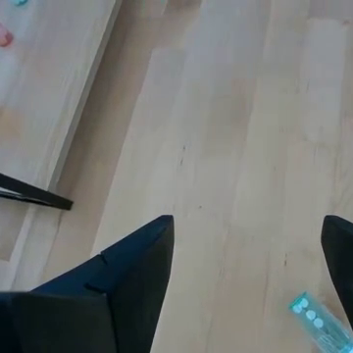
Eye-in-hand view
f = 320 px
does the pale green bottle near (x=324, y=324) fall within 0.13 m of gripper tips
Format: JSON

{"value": false}

